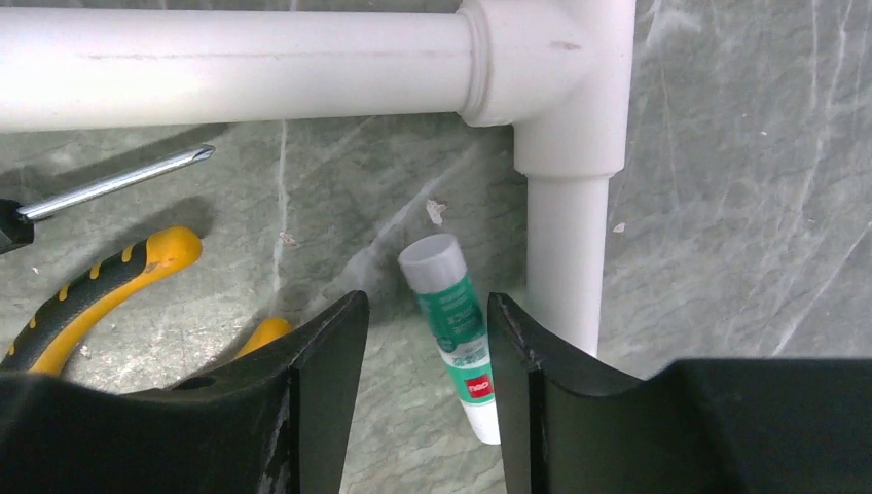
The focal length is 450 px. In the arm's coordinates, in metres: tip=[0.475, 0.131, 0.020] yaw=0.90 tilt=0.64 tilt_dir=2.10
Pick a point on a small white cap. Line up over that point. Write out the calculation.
Small white cap: at (431, 257)
Where the gripper would land: (426, 301)
Gap right in the picture ~ -0.001 m
Gap up in the picture ~ 0.019 m
Picture right, in the arm's axes = (cos(yaw), sin(yaw)) = (cos(0.90), sin(0.90)) = (0.622, 0.783)
Picture up, in the arm's axes = (-sin(yaw), cos(yaw)) = (-0.783, 0.622)
Move = gap right * picture right + gap up * picture up = -0.001 * (0.622, 0.783) + 0.019 * (-0.783, 0.622) = (-0.015, 0.011) m
Goal = tip + move = (0.475, 0.131) + (-0.015, 0.011) = (0.460, 0.142) m
Distance to move = sqrt((-0.015)**2 + 0.011**2) = 0.019 m
Lined up before moving (within 0.02 m)? 0.019 < 0.02, so yes
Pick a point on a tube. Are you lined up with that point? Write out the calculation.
Tube: at (104, 69)
Where the gripper would land: (426, 301)
Gap right in the picture ~ -0.075 m
Gap up in the picture ~ 0.070 m
Picture right, in the arm's axes = (cos(yaw), sin(yaw)) = (cos(0.90), sin(0.90)) = (0.622, 0.783)
Picture up, in the arm's axes = (-sin(yaw), cos(yaw)) = (-0.783, 0.622)
Move = gap right * picture right + gap up * picture up = -0.075 * (0.622, 0.783) + 0.070 * (-0.783, 0.622) = (-0.101, -0.015) m
Goal = tip + move = (0.475, 0.131) + (-0.101, -0.015) = (0.374, 0.116) m
Distance to move = sqrt((-0.101)**2 + (-0.015)**2) = 0.102 m
Lined up (within 0.02 m)? 0.102 >= 0.02, so no
